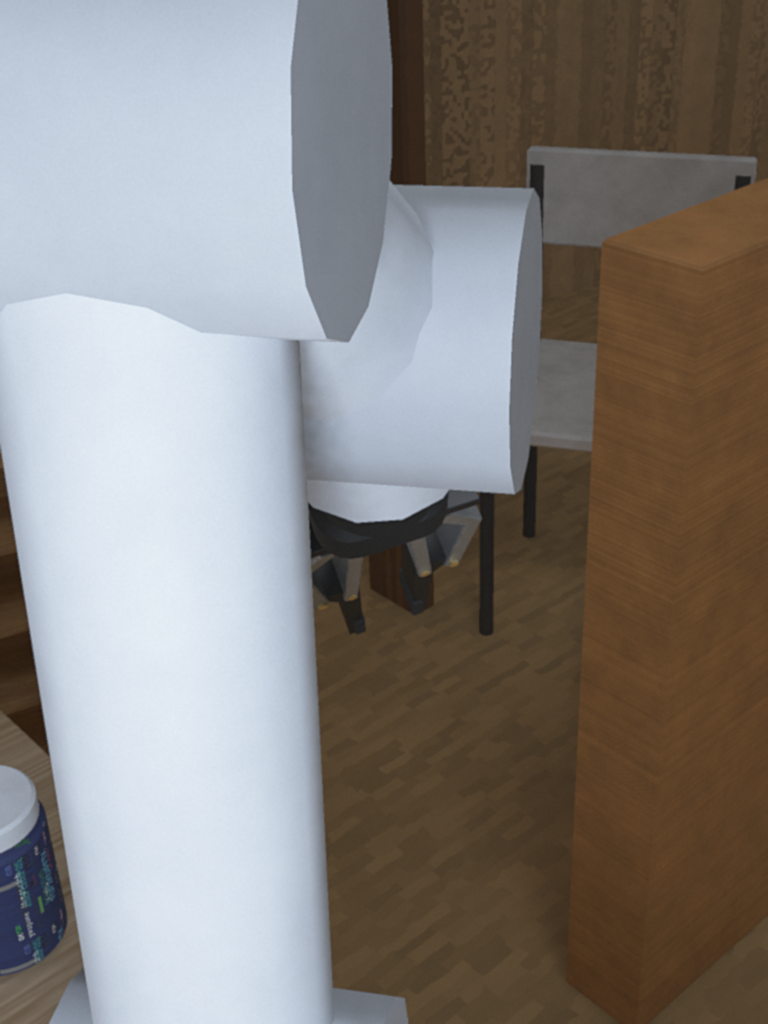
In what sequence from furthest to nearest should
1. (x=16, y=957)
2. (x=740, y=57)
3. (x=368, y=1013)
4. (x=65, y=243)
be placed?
(x=740, y=57), (x=16, y=957), (x=368, y=1013), (x=65, y=243)

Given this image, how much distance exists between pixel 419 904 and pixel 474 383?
1742 mm

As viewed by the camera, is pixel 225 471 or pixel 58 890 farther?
pixel 58 890

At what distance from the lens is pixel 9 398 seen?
1.093ft

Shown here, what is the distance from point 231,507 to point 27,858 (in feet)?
1.478

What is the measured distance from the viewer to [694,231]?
4.483ft

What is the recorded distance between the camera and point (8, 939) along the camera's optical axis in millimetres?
733

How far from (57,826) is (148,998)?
47.1cm

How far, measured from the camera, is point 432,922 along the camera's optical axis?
201.4 cm

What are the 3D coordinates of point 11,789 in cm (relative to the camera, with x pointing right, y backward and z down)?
(-20.2, -73.2, 15.1)

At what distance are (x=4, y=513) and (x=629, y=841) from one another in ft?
3.352

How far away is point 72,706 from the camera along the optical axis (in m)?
0.366

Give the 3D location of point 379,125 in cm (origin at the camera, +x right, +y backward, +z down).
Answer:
(-0.1, -35.1, -10.1)

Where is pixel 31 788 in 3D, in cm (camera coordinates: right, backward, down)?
(-19.1, -73.2, 15.0)

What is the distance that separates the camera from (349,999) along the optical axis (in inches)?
18.80

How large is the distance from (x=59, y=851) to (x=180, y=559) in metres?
0.555

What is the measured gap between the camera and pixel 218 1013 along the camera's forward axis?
407 mm

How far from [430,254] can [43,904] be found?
0.479m

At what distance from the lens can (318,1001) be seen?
0.437 m

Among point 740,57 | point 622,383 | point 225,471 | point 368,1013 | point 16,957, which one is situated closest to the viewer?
point 225,471

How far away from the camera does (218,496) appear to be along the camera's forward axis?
0.336 meters

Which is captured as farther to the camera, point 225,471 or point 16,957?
point 16,957

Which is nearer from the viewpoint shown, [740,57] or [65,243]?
[65,243]
